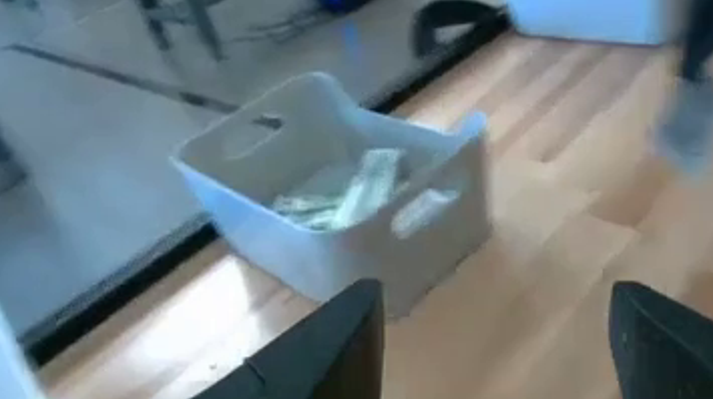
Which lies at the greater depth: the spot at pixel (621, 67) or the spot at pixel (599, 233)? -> the spot at pixel (621, 67)
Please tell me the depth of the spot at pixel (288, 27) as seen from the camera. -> roughly 3.838 metres
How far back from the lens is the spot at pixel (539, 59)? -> roughly 0.632 metres
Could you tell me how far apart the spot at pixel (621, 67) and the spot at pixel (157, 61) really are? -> roughly 3.746 metres
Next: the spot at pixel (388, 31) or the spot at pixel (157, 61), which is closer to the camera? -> the spot at pixel (388, 31)
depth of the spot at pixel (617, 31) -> roughly 0.601 metres
